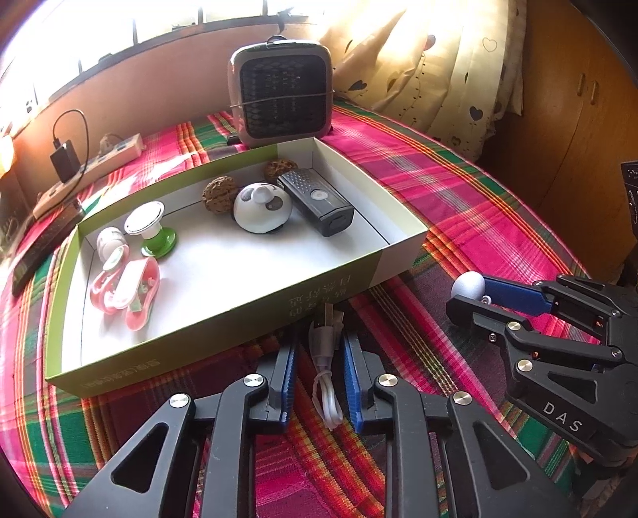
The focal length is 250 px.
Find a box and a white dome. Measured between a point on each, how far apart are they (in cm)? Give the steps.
Box: at (223, 319), depth ≈ 9.6 cm
White dome: at (261, 207), depth ≈ 16.5 cm
Offset across the image ≈ 6.4 cm
Depth offset = 16.5 - 9.6 = 6.9 cm
Total distance = sqrt(offset across the image^2 + depth offset^2) = sqrt(6.4^2 + 6.9^2) = 9.4 cm
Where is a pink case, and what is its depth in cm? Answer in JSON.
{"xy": [126, 293], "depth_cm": 10.7}
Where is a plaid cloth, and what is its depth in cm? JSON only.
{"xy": [459, 207], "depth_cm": 20.9}
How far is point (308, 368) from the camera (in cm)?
11.8
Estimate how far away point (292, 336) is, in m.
0.110
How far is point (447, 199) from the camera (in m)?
0.215
